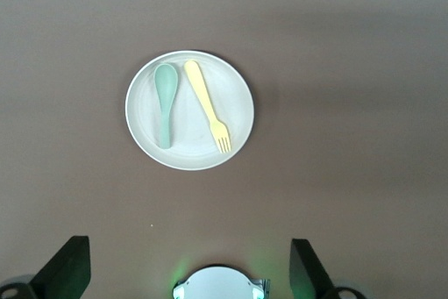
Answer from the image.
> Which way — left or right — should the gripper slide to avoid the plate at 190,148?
right
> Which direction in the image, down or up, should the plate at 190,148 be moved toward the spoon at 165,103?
up
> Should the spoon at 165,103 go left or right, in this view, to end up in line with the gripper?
right
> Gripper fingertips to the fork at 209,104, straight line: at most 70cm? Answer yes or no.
yes
